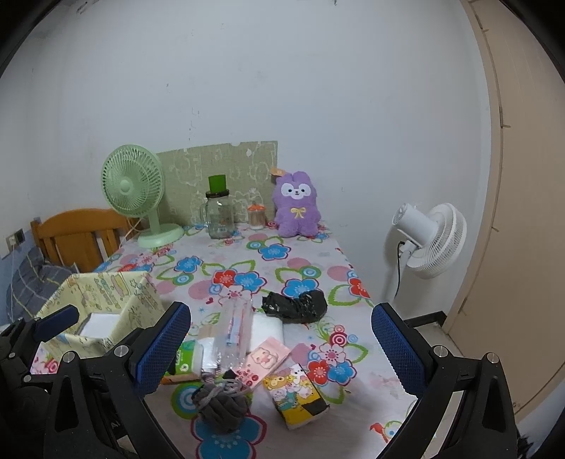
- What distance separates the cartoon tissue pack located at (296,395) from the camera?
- 19.5 centimeters.
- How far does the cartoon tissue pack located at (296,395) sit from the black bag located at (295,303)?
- 14.8 centimeters.
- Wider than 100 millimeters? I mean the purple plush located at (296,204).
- Yes.
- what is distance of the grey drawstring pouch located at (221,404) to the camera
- 17.4 centimeters.
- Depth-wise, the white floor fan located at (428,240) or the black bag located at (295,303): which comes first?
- The black bag.
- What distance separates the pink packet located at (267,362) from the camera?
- 24.6 centimeters.
